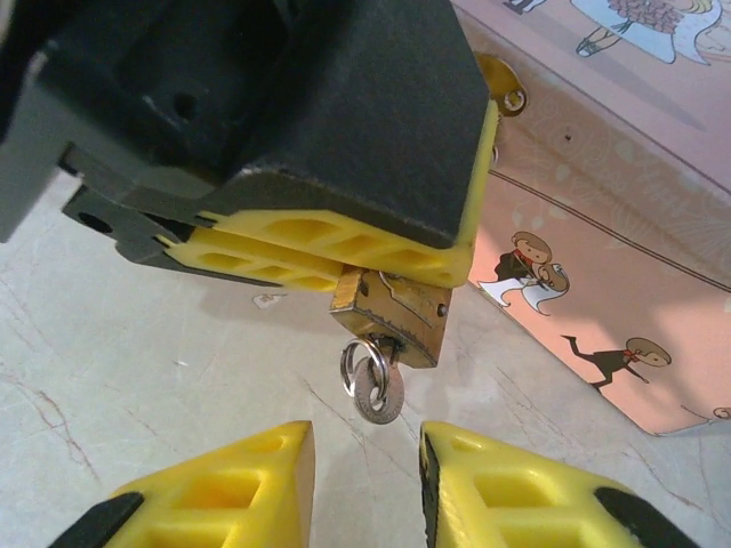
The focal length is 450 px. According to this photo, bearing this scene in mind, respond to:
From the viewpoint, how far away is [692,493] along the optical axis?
15.5cm

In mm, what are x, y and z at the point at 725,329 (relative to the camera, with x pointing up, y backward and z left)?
(-15, -122, -101)

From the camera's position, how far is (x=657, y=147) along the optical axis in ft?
0.356

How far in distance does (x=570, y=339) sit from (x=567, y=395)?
22mm

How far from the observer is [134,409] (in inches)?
5.24

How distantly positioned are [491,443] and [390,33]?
0.068 metres

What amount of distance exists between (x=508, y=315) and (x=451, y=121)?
0.120 metres

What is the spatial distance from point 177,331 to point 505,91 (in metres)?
0.124

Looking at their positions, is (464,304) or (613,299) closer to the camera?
(613,299)

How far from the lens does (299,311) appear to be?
0.160 metres

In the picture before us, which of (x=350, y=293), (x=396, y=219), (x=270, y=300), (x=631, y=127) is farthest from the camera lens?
(x=270, y=300)

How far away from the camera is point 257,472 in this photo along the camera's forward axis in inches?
2.78

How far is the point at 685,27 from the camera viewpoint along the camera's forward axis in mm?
144

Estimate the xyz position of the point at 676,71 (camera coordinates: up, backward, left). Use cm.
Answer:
(5.9, -12.8, -9.2)

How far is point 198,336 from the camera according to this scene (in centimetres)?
14.8

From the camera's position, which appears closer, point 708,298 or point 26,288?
point 708,298

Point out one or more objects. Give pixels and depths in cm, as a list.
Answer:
- small silvery key (374, 386): 10.1 cm

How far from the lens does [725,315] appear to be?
0.120 meters
